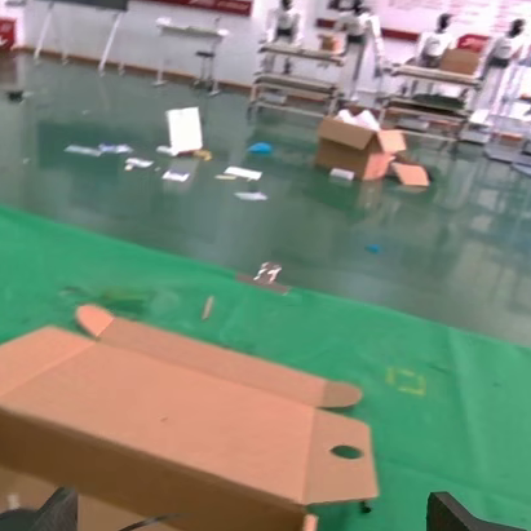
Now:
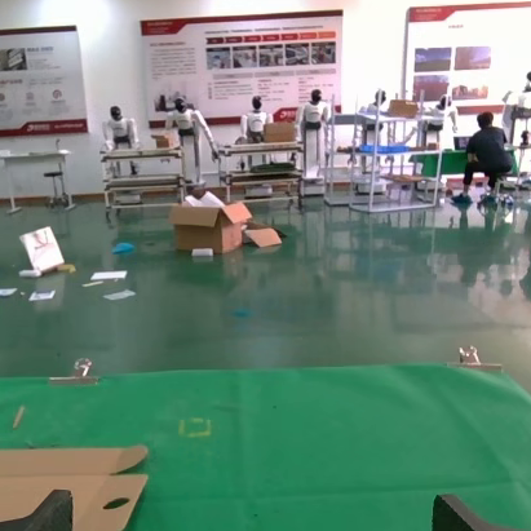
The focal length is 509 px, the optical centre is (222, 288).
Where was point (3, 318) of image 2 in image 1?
[134, 188]
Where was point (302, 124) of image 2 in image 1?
[488, 58]
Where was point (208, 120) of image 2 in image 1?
[382, 31]
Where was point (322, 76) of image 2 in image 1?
[530, 4]
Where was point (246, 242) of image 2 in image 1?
[389, 175]
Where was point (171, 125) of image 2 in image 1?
[340, 28]
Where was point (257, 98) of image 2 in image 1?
[445, 17]
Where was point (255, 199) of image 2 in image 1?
[405, 131]
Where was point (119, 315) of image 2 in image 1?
[245, 216]
